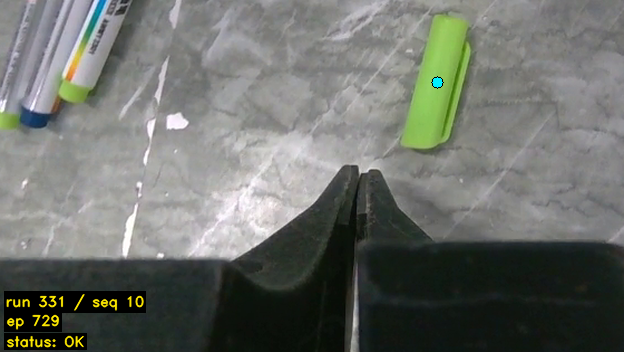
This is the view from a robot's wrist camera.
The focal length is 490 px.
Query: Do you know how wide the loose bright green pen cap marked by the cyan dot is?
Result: 1.5 cm
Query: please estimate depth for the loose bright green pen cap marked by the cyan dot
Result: 14.9 cm
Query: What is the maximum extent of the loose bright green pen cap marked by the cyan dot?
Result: 4.2 cm
